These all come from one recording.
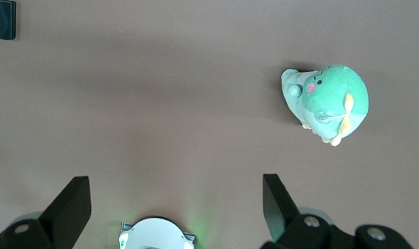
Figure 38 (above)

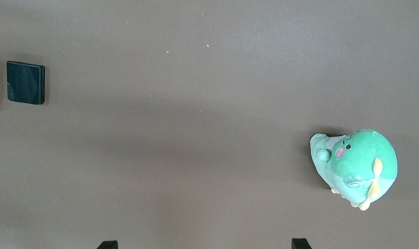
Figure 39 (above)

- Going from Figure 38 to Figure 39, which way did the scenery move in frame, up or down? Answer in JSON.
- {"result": "down"}
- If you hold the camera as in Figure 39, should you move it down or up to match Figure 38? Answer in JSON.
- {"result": "down"}
